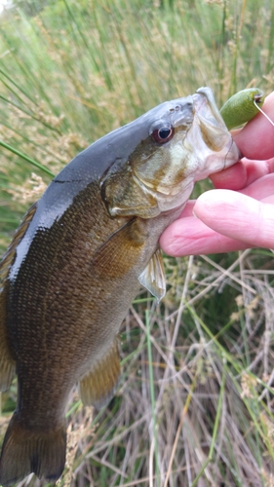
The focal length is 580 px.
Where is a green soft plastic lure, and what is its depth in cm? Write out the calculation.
Position in the image: (242, 107)
Edges: (224, 121), (261, 91)
Apparent span = √((261 - 224)² + (121 - 91)²) = 48 px
Actual span ≈ 2.6 cm
Distance from the camera = focal length · actual span / apparent span = 580 · 2.6 / 48 = 31.4 cm
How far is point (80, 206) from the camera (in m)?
0.323
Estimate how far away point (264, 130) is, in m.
0.334
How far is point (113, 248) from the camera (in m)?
0.328
